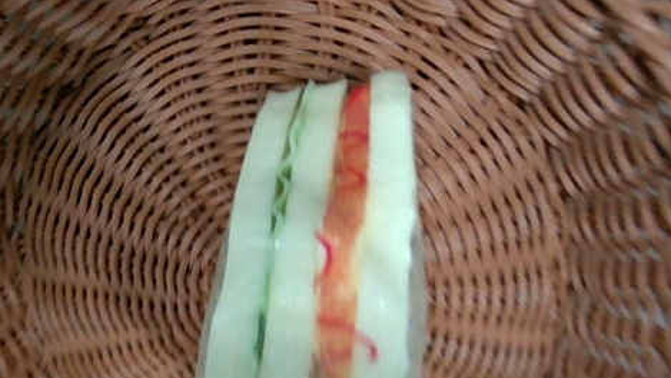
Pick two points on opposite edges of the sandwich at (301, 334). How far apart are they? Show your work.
Actual span ≈ 5.7 cm
Edges: (209, 325), (418, 347)
Apparent span = √((418 - 209)² + (347 - 325)²) = 210 px
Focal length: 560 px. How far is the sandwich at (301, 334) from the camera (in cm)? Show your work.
Distance = focal length × actual span / apparent span = 560 × 5.7 / 210 = 15.2 cm
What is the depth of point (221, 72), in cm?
19.8
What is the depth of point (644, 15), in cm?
13.8
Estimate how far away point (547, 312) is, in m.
0.20
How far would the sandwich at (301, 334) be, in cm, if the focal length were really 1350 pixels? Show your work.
Distance = focal length × actual span / apparent span = 1350 × 5.7 / 210 = 36.6 cm
